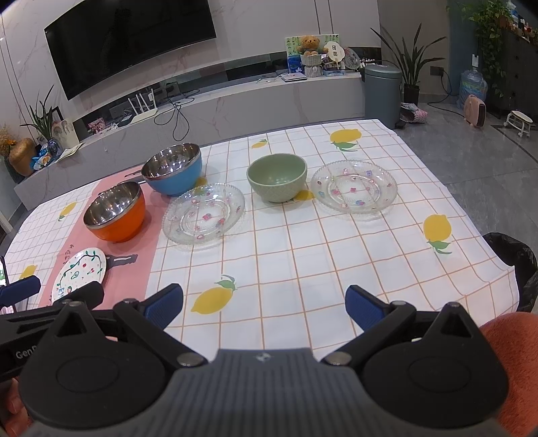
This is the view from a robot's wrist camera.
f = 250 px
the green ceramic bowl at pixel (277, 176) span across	9.9 cm.
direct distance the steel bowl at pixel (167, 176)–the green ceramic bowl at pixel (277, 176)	20.2 cm.
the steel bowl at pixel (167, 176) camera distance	43.2 cm.
